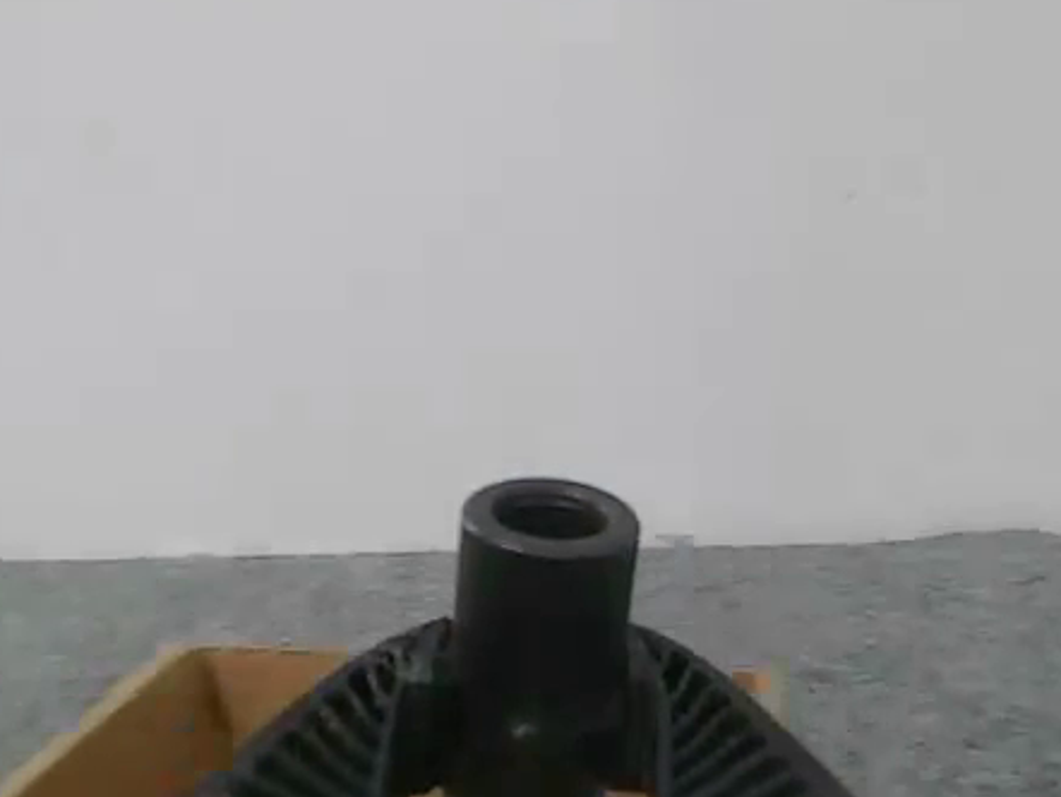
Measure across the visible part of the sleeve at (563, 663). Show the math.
Real size ≈ 1.8 cm
Endpoints: (453, 653), (627, 670)
Apparent size = √((627 - 453)² + (670 - 653)²) = 175 px
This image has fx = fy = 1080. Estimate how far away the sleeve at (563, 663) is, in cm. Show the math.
Distance = focal length · real size / apparent size = 1080 · 1.8 / 175 = 11.1 cm
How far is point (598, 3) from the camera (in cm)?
35.4
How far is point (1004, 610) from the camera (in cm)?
34.2
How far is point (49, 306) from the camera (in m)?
0.403
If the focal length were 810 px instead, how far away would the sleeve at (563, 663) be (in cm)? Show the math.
Distance = focal length · real size / apparent size = 810 · 1.8 / 175 = 8.3 cm
